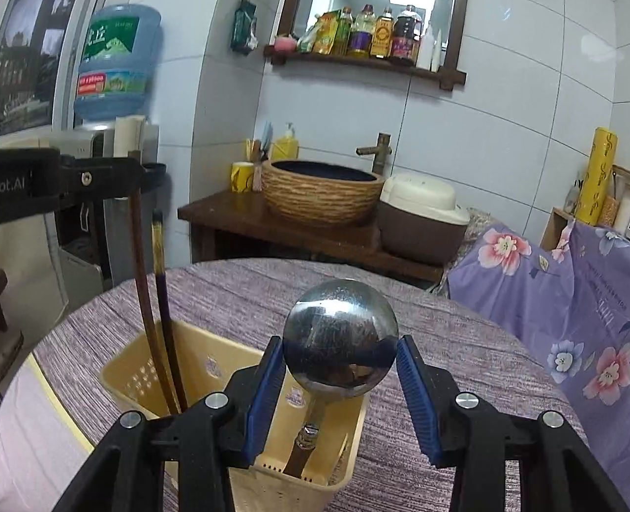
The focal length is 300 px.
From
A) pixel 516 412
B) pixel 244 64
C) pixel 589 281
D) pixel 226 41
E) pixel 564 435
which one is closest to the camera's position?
pixel 564 435

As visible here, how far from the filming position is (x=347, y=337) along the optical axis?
0.110m

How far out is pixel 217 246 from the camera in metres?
0.912

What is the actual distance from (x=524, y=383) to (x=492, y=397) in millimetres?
70

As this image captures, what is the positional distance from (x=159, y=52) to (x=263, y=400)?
112.2 centimetres

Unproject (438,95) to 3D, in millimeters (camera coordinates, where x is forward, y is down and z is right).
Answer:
(933, -599, 440)

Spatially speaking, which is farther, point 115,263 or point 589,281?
point 115,263

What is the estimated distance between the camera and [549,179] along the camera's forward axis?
0.898m

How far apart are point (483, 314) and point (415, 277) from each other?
0.194 metres

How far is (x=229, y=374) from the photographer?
0.182m

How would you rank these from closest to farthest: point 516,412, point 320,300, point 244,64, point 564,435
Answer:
point 564,435 → point 320,300 → point 516,412 → point 244,64

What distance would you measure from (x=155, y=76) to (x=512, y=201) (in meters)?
1.387

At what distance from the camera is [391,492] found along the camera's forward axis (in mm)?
211

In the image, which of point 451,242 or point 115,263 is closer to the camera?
point 451,242

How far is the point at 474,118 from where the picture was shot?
36.36 inches

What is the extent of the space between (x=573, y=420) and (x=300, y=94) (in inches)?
49.95

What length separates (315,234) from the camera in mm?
787

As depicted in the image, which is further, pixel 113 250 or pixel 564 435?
pixel 113 250

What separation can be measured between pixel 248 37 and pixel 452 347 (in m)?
1.049

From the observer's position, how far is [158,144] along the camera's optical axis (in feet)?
2.885

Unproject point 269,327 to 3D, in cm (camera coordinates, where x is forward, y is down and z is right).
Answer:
(42.3, 10.2, -6.7)

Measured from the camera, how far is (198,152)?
2.924 ft

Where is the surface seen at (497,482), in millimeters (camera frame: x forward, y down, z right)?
(39, 45, 35)
